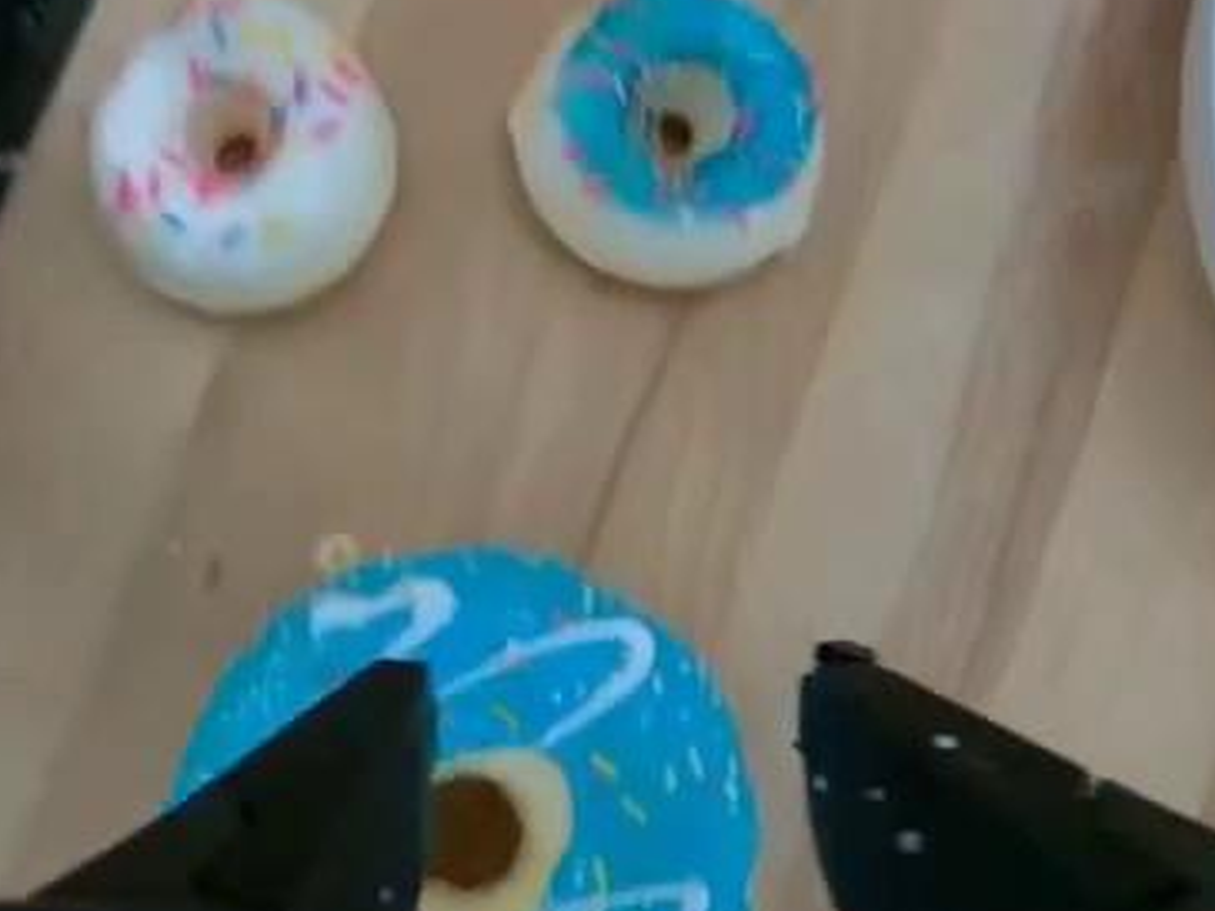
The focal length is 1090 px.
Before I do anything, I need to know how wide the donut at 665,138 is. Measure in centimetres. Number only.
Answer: 4.6
